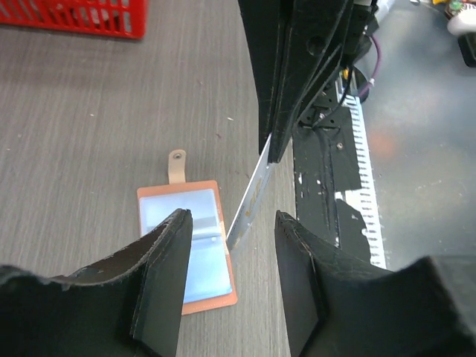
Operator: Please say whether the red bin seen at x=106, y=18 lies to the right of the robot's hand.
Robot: No.
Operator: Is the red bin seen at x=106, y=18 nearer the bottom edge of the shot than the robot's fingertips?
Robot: No.
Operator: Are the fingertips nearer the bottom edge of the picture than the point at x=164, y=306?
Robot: No.
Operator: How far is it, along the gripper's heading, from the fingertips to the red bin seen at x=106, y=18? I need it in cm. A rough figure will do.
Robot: The red bin seen at x=106, y=18 is 37 centimeters ahead.
